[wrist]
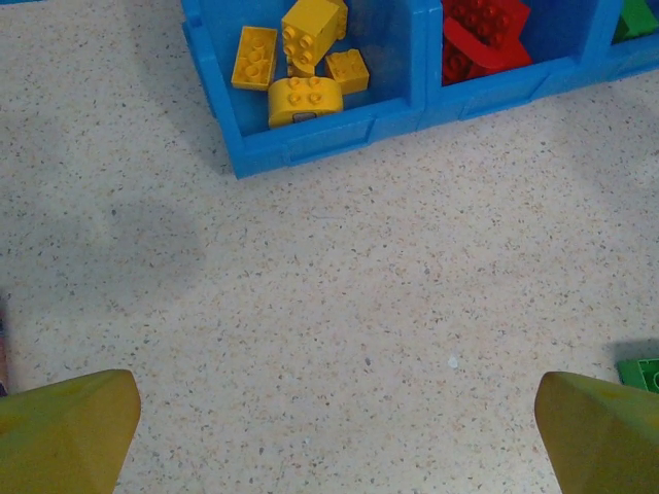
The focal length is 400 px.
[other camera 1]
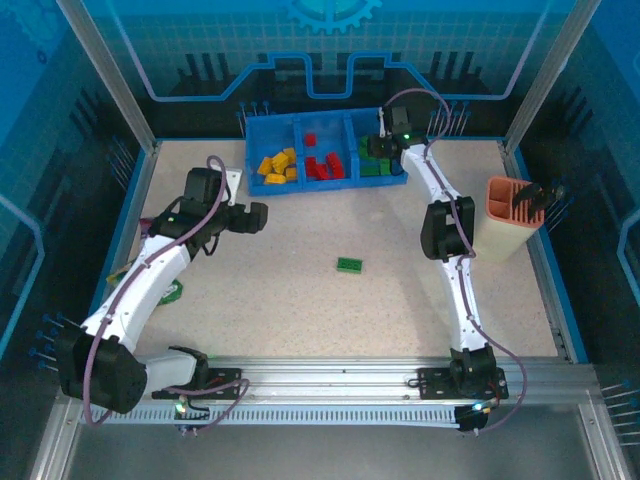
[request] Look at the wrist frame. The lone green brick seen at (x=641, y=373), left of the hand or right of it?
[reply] Right
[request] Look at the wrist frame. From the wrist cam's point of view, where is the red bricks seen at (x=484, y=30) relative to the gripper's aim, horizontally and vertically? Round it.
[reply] Right by 13 cm / up by 8 cm
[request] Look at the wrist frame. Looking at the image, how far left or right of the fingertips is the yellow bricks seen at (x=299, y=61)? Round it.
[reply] Left by 3 cm
